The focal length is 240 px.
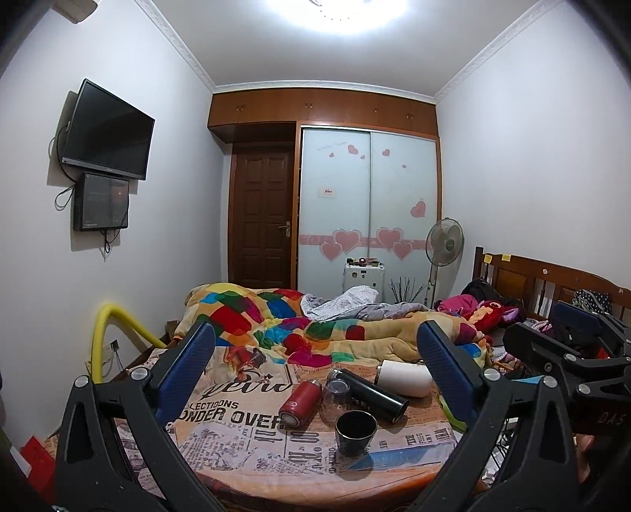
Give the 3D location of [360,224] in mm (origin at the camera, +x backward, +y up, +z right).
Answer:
(-2366, 289, 435)

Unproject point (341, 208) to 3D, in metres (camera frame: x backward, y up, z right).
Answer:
(-2.353, 0.442, 0.251)

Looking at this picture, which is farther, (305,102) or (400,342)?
(305,102)

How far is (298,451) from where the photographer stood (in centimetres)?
34.9

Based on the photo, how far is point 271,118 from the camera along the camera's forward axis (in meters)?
2.20

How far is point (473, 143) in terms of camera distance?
5.260 ft

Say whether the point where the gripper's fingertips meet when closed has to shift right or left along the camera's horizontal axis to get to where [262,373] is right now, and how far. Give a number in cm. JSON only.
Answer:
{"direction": "left", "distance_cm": 17.0}

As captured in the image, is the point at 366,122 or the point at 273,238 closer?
the point at 366,122

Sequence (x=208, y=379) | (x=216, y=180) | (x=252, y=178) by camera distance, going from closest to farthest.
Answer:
(x=208, y=379) < (x=216, y=180) < (x=252, y=178)

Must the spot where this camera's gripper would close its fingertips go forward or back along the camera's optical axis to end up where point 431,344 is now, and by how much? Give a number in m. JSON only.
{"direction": "back", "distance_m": 0.030}

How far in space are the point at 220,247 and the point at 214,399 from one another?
106.89 inches

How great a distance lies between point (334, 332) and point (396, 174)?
6.168ft

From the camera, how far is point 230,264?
3033mm

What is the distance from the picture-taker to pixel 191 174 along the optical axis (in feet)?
6.70

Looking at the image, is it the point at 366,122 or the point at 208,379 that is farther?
the point at 366,122

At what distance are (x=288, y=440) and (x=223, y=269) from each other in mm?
2908

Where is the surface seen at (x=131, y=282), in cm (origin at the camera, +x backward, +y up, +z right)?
(-123.4, -19.0, -120.4)

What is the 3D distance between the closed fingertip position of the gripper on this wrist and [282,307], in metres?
1.16

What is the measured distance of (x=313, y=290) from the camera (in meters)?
2.44

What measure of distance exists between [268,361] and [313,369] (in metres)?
0.15

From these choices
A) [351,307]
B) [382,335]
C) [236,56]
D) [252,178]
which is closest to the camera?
[382,335]

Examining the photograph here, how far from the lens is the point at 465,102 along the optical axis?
1.57 m

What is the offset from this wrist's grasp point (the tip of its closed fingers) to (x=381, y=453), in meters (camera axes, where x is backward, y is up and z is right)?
(-0.205, -0.348, 0.126)

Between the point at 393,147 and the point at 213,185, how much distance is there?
6.770 ft

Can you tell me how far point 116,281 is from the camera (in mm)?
1092

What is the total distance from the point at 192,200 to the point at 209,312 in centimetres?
159.7

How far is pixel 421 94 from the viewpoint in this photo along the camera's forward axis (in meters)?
2.12
